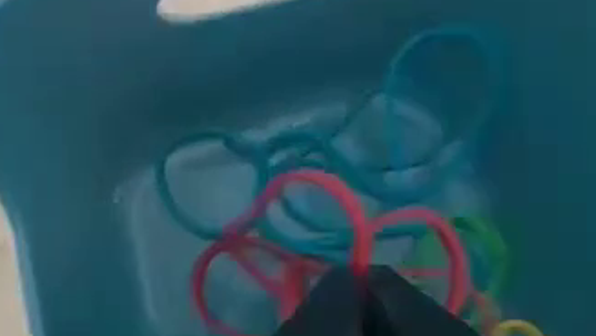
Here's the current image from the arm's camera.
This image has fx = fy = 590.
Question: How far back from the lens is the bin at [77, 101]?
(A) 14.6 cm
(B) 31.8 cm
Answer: A

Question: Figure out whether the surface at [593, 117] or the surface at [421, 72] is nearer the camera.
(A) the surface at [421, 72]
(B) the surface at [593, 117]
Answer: B

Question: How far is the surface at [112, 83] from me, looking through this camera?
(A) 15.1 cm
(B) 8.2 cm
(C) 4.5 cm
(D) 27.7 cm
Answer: A

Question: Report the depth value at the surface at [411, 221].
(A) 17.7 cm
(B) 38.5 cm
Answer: A

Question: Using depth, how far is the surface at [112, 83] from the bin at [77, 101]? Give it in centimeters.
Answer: 1.0 cm

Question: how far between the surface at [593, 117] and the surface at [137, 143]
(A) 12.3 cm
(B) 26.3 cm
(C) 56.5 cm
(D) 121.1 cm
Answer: A

